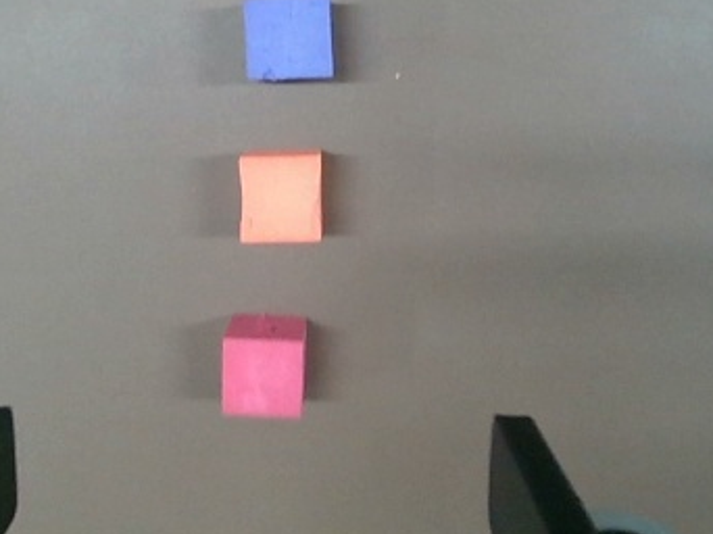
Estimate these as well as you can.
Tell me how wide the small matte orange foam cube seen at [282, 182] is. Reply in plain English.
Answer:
About 56 millimetres, judging by the image.
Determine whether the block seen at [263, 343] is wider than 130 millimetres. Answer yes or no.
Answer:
No.
